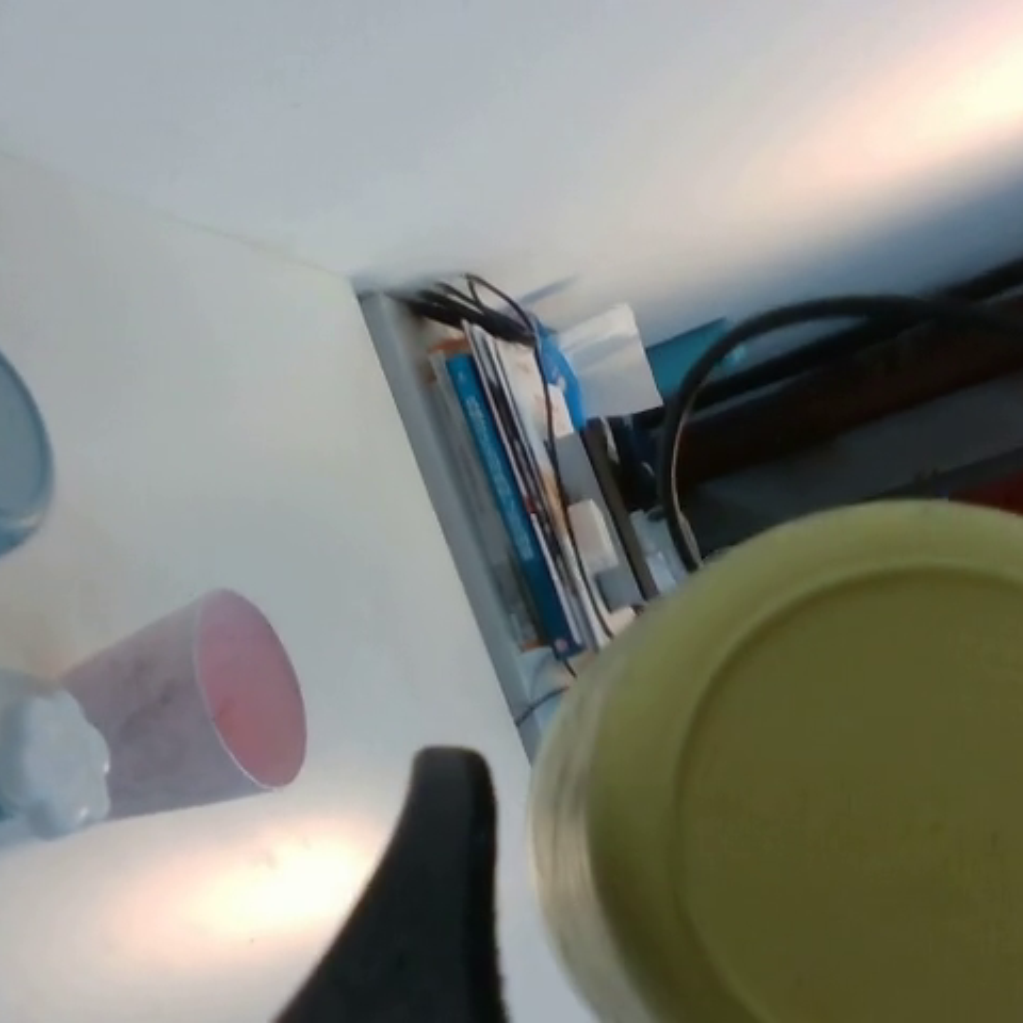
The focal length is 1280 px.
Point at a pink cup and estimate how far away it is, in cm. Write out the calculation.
Pixel: (195, 702)
Opposite edges: (159, 620), (222, 799)
Size in pixels = √((222 - 159)² + (799 - 620)²) = 190 px
Actual size ≈ 7.4 cm
Distance from the camera = focal length × actual size / size in pixels = 1280 × 7.4 / 190 = 49.9 cm
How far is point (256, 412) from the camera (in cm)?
88.3
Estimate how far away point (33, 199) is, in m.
0.711
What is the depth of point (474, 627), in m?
1.172
